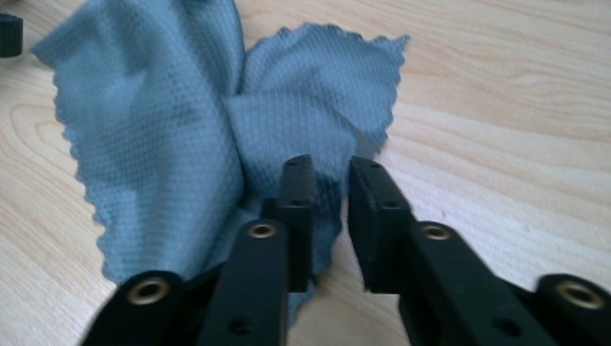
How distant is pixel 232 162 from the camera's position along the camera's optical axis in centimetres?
11.3

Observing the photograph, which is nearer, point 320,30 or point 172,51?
point 172,51

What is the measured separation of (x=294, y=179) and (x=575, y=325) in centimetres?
6.4

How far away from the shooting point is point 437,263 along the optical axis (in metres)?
0.06

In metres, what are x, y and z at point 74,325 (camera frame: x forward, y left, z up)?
(0.119, 0.089, -0.058)

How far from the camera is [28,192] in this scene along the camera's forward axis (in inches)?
5.72

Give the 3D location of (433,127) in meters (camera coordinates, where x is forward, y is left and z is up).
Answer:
(0.151, -0.062, 0.022)

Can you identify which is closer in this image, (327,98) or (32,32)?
(327,98)

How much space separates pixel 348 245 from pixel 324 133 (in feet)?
0.14

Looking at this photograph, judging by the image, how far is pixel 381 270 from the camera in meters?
0.08

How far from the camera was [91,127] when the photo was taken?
0.15 m

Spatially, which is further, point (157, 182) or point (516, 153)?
point (516, 153)

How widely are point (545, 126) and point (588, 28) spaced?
7.9cm

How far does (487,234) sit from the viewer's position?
0.418 feet

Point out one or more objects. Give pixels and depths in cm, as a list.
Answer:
- cloth (180, 130): 11.8 cm

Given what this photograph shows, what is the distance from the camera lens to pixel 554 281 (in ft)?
0.19

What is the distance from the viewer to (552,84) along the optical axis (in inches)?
6.29

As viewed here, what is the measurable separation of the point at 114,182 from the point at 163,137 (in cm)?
3.4
